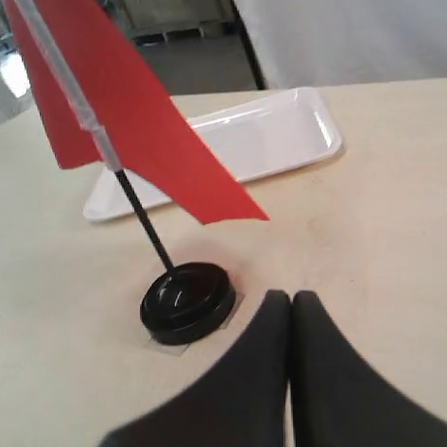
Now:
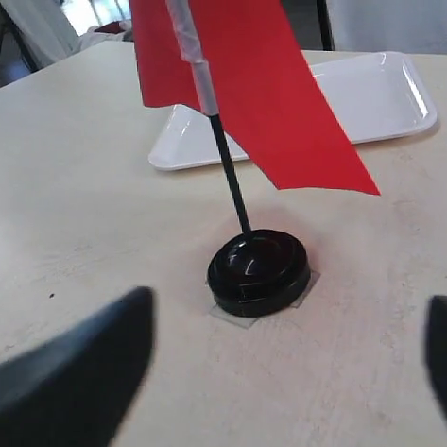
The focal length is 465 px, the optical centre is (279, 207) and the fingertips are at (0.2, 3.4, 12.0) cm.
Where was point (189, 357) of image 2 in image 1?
[127, 390]
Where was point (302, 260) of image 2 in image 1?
[225, 285]
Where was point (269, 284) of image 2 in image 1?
[197, 311]
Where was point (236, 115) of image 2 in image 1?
[148, 166]
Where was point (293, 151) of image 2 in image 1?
[200, 190]
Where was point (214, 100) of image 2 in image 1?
[116, 159]
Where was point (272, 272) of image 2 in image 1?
[198, 300]
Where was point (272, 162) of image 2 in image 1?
[190, 202]
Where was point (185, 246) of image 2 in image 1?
[120, 289]
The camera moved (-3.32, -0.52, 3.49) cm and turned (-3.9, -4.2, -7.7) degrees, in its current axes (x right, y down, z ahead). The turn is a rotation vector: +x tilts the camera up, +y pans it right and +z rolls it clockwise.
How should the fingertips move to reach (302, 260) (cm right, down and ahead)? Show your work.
Match in image 1: (225, 285)
Lens distortion: small
With the camera's turn undone = (225, 285) rotated by (3.9, 4.2, 7.7) degrees = (252, 247)
Shift in x = 252 - 302 = -50 px
Pixels from centre = 252 - 279 = -27 px
Depth = (focal length · move right - pixels from centre · move ahead) / shift = (465 · (-3.32) - (-27) · 3.49) / (-50) = (-1543.8 - (-94.23)) / (-50) = -1449.57 / (-50) = 29.0 cm
Right of the camera = (x - centre x) · depth / focal length = (302 - 279) · 29.0 / 465 = 1.4 cm
Down from the camera = (y - centre y) · depth / focal length = (260 - 207) · 29.0 / 465 = 3.3 cm
Offset = (right, down, depth) - fingertips = (1.4, 3.3, 29.0) - (0.2, 3.4, 12.0) = (1.2, -0.1, 17.0) cm
Between the fingers? no
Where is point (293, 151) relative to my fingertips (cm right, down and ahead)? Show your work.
Match in image 1: (200, 190)
Lens distortion: small
With the camera's turn undone = (200, 190) rotated by (3.9, 4.2, 7.7) degrees = (239, 150)
Shift in x = 239 - 293 = -54 px
Pixels from centre = 239 - 279 = -40 px
Depth = (focal length · move right - pixels from centre · move ahead) / shift = (465 · (-3.32) - (-40) · 3.49) / (-54) = (-1543.8 - (-139.6)) / (-54) = -1404.2 / (-54) = 26.0 cm
Right of the camera = (x - centre x) · depth / focal length = (293 - 279) · 26.0 / 465 = 0.8 cm
Down from the camera = (y - centre y) · depth / focal length = (151 - 207) · 26.0 / 465 = -3.1 cm
Offset = (right, down, depth) - fingertips = (0.8, -3.1, 26.0) - (0.2, 3.4, 12.0) = (0.6, -6.5, 14.0) cm
Between the fingers? no
